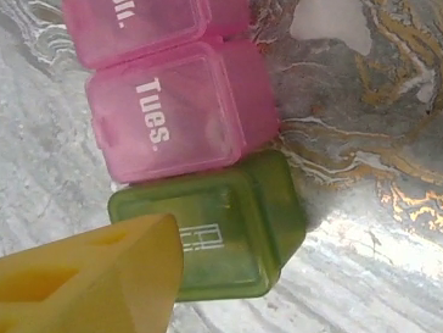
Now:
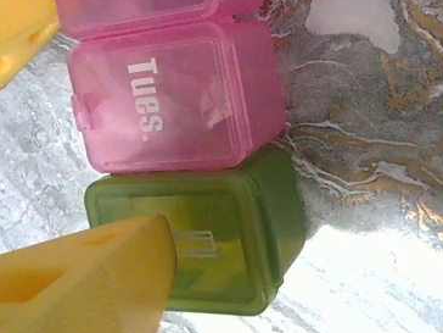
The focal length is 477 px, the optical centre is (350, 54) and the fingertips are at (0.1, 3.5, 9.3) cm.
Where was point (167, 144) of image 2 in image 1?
[173, 151]
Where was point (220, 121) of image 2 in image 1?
[217, 127]
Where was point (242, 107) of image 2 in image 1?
[235, 113]
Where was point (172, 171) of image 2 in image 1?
[180, 175]
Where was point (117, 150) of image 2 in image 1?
[132, 162]
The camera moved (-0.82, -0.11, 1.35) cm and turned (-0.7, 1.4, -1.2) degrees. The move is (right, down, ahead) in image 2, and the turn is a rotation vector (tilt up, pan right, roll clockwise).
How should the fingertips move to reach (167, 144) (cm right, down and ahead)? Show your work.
Same point in image 1: (173, 151)
Lens distortion: small
With the camera's turn undone = (173, 151) rotated by (0.7, -1.4, 1.2) degrees = (158, 142)
Parallax in x = 158 - 167 = -9 px, too small to triangulate
Estimated depth ≈ 9.3 cm
Right of the camera = (x - centre x) · depth / focal length = (167 - 350) · 9.3 / 477 = -3.6 cm
Down from the camera = (y - centre y) · depth / focal length = (144 - 54) · 9.3 / 477 = 1.8 cm
From the fingertips = (right, down, depth) - fingertips = (-3.6, 1.8, 9.3) - (0.1, 3.5, 9.3) = (-3.7, -1.7, 0.0) cm
Would the fingertips close on that exact spot? maybe
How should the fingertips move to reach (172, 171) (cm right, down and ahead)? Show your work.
Same point in image 1: (180, 175)
Lens distortion: small
With the camera's turn undone = (180, 175) rotated by (0.7, -1.4, 1.2) degrees = (165, 166)
Parallax in x = 165 - 172 = -7 px, too small to triangulate
Estimated depth ≈ 9.5 cm
Right of the camera = (x - centre x) · depth / focal length = (172 - 350) · 9.5 / 477 = -3.5 cm
Down from the camera = (y - centre y) · depth / focal length = (171 - 54) · 9.5 / 477 = 2.3 cm
From the fingertips = (right, down, depth) - fingertips = (-3.5, 2.3, 9.5) - (0.1, 3.5, 9.3) = (-3.6, -1.2, 0.2) cm
Would the fingertips close on that exact spot? maybe
